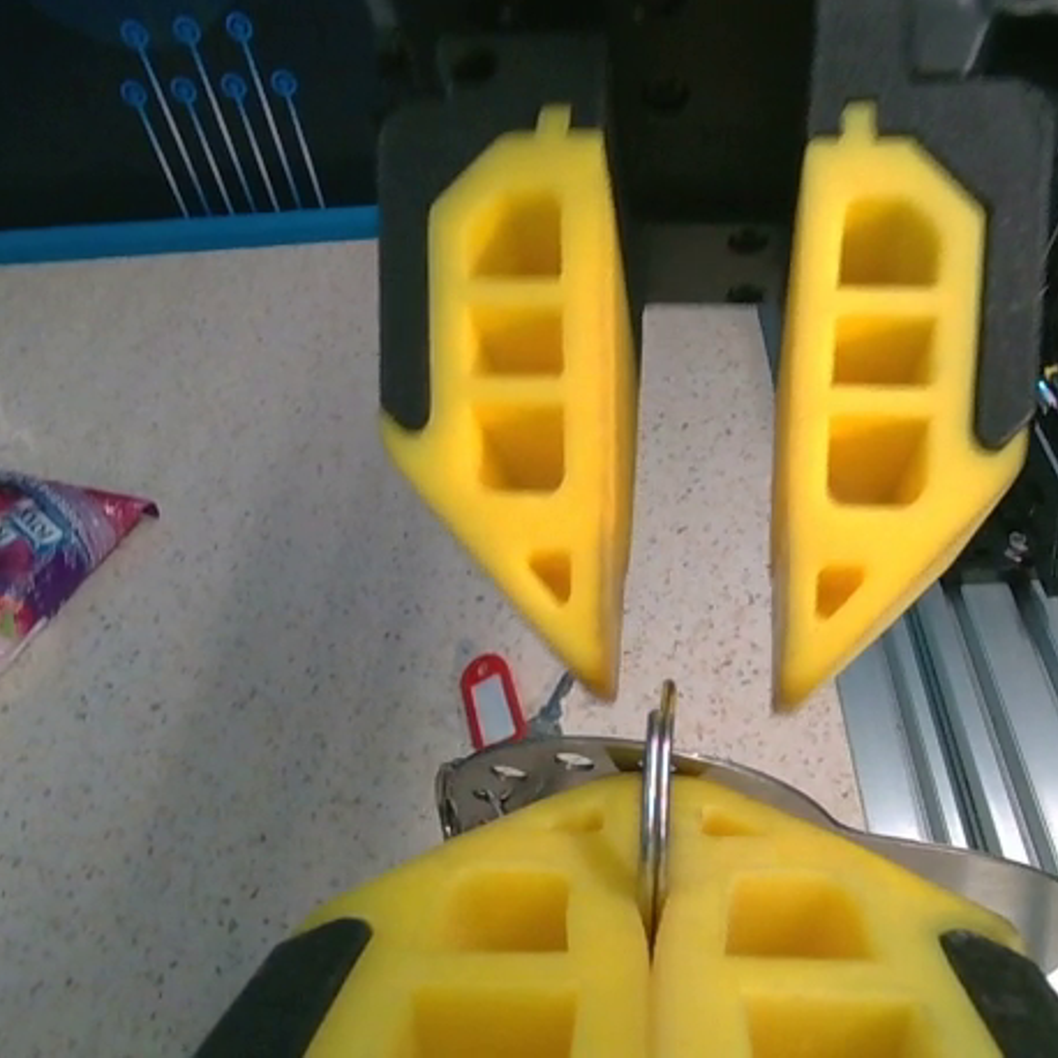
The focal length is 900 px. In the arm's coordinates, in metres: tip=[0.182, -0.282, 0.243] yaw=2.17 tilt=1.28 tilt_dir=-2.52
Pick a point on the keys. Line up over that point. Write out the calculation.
Keys: pixel (493, 703)
Spot straight below the gripper: below the image
Gap right in the image ≈ -0.083 m
Gap up in the image ≈ 0.167 m
Image right, in the arm's axes = (cos(yaw), sin(yaw)) = (cos(2.17), sin(2.17)) = (-0.564, 0.826)
Image up, in the arm's axes = (-sin(yaw), cos(yaw)) = (-0.826, -0.564)
Move = gap right × image right + gap up × image up = -0.083 × (-0.564, 0.826) + 0.167 × (-0.826, -0.564) = (-0.091, -0.163) m
Goal = tip + move = (0.182, -0.282) + (-0.091, -0.163) = (0.091, -0.445) m
Distance to move = √((-0.091)² + (-0.163)²) = 0.187 m
Lined up before the move (within 0.02 m)? 0.187 ≥ 0.02, so no
